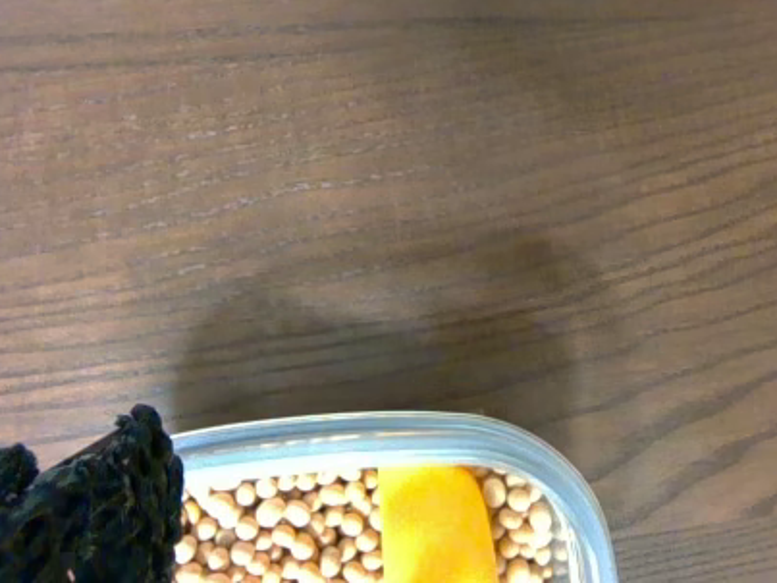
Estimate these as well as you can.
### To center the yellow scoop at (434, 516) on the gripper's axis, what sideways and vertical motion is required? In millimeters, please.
10 millimeters left, 70 millimeters down

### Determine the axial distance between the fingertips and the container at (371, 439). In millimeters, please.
~53 millimeters

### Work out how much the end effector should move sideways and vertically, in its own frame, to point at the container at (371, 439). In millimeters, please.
26 millimeters left, 45 millimeters down

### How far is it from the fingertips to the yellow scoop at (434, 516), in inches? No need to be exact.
~3 inches

